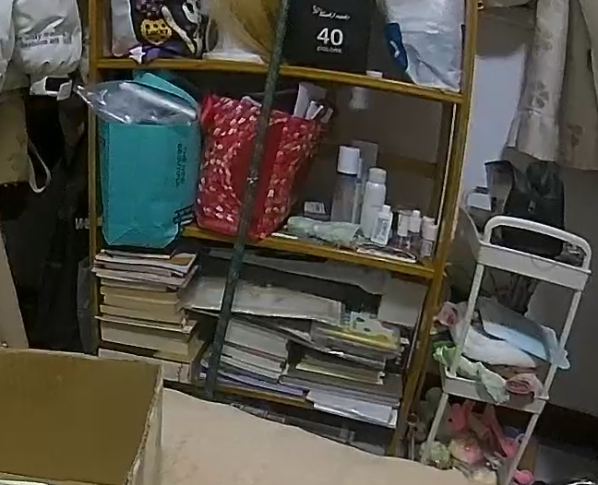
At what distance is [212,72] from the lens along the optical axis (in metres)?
1.03

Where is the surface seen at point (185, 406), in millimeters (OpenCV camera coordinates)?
(-105, 153, 508)

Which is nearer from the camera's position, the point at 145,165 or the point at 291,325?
the point at 145,165

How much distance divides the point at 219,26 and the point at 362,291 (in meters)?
0.59

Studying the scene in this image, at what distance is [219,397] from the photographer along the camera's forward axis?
115.7 cm

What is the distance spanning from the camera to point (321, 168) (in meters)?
1.19

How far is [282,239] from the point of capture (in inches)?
41.54

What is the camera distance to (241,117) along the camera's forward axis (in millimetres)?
1000

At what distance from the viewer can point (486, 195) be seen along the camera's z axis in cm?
111.7

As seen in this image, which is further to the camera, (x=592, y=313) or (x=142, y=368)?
(x=592, y=313)

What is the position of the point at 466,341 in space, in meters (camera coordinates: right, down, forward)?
(0.293, 0.155, 0.946)

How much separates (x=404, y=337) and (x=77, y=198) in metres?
0.74

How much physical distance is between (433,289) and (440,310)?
52mm

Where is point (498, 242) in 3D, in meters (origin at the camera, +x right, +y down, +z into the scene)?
(0.317, -0.013, 0.867)

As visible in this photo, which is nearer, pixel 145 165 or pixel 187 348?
pixel 145 165

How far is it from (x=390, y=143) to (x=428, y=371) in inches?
19.86

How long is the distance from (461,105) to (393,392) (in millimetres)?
580

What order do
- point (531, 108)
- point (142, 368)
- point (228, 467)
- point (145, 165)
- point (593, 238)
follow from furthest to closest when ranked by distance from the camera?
point (593, 238) → point (531, 108) → point (145, 165) → point (228, 467) → point (142, 368)

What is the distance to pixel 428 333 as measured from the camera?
1.06m

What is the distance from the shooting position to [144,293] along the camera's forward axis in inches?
42.73

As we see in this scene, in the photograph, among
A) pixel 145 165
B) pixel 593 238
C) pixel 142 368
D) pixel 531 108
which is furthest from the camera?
pixel 593 238

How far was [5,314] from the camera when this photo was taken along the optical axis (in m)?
1.04

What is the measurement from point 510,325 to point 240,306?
1.706 feet
